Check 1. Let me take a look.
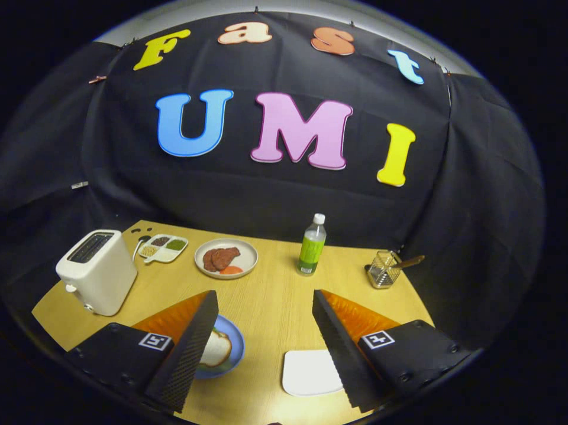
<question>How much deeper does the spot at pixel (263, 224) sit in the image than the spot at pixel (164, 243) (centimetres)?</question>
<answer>Just about 19.5 cm.</answer>
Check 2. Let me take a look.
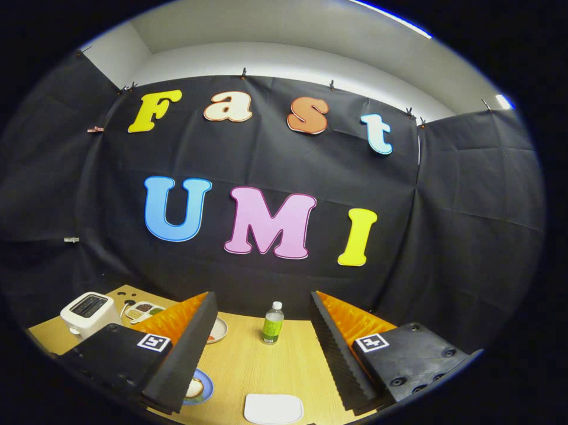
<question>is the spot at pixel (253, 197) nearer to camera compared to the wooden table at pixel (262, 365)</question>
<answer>no</answer>
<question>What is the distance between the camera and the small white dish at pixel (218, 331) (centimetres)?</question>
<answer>That's 54.1 cm.</answer>
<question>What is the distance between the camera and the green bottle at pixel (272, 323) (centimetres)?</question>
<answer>Somewhere near 51.1 cm.</answer>
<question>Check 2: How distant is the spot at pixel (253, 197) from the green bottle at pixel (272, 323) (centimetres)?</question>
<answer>Approximately 54.0 cm.</answer>
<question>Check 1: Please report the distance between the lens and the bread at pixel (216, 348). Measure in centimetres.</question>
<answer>Roughly 25.3 cm.</answer>
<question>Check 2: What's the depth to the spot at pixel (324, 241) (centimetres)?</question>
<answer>Somewhere near 80.5 cm.</answer>
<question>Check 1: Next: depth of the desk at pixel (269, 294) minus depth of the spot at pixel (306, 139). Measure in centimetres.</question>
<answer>Something like -18.5 cm.</answer>
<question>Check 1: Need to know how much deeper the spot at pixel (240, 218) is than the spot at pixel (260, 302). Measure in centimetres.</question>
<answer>Around 33.3 cm deeper.</answer>
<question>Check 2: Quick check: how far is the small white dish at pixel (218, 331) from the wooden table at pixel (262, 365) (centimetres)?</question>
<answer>23.1 cm or so.</answer>
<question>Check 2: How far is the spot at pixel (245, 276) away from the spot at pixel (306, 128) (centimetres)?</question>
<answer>My estimate is 81.5 cm.</answer>
